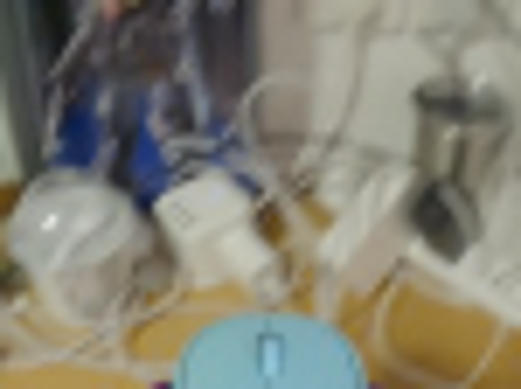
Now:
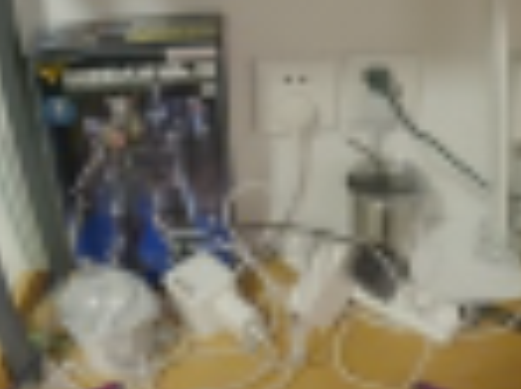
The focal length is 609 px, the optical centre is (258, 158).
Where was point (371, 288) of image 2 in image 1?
[433, 243]
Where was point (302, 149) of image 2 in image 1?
[357, 50]
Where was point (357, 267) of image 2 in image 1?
[418, 213]
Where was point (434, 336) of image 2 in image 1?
[509, 318]
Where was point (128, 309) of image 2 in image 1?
[97, 235]
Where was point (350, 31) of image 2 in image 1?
out of view
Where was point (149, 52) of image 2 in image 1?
out of view
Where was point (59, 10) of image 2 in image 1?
out of view
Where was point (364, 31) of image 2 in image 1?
out of view
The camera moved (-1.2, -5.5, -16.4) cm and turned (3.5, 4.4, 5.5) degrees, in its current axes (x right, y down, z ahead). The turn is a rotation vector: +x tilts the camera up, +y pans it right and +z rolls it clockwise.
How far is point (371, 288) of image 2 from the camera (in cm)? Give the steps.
Same point in image 1: (433, 243)
Lens distortion: too large to triangulate
Depth by eye ≈ 62.5 cm
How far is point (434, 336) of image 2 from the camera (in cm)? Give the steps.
Same point in image 1: (509, 318)
Lens distortion: too large to triangulate
Depth by eye ≈ 59.5 cm
